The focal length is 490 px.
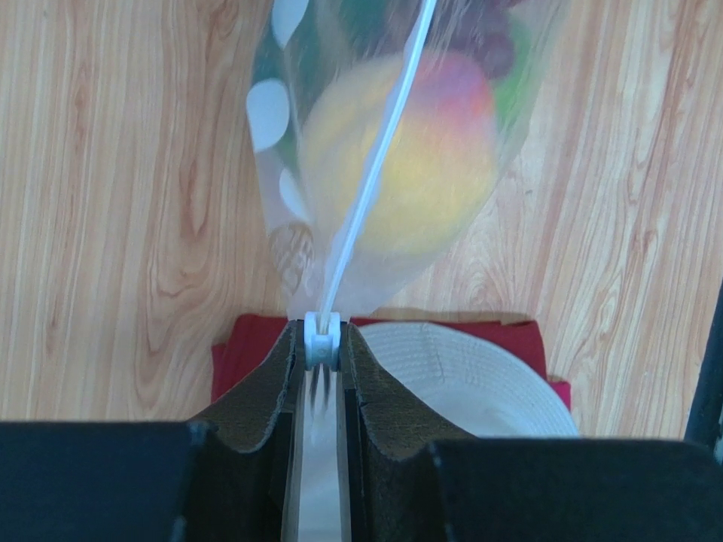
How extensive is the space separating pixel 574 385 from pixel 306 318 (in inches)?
11.09

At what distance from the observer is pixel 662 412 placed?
0.356m

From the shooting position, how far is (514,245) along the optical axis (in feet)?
1.098

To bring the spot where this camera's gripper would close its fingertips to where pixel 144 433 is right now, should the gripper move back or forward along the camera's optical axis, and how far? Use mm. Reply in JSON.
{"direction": "back", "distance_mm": 117}

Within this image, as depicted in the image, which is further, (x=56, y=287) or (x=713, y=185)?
(x=713, y=185)

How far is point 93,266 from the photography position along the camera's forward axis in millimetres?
308

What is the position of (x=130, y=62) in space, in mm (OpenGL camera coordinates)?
(-147, 132, -299)

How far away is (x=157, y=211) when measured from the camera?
309 mm

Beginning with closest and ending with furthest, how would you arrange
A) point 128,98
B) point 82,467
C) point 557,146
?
point 82,467 → point 128,98 → point 557,146

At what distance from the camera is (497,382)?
0.284m

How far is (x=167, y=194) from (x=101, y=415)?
156 millimetres

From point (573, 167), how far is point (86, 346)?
34.5 cm

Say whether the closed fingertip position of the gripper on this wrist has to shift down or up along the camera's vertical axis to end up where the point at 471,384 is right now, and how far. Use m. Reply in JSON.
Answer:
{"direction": "down", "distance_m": 0.041}

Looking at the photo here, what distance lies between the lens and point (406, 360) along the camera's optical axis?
0.282 m

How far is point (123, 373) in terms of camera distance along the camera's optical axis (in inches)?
12.42

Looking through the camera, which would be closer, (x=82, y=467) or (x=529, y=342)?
(x=82, y=467)

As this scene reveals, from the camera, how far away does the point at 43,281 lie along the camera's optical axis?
305 mm

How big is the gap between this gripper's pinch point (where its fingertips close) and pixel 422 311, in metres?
0.191

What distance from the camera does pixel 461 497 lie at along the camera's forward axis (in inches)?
1.32

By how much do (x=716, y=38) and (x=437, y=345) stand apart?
0.274 meters

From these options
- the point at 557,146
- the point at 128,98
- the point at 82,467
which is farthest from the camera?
the point at 557,146

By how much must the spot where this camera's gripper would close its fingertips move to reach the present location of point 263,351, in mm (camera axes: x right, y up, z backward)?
(-50, -31, -155)

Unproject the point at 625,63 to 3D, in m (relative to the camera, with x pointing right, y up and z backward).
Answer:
(0.172, 0.136, -0.331)

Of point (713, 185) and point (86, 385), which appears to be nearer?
point (86, 385)

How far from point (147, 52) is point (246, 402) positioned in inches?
11.49

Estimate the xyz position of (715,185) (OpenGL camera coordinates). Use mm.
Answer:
(237, 58, -345)

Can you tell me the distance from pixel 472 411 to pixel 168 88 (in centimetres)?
26.4
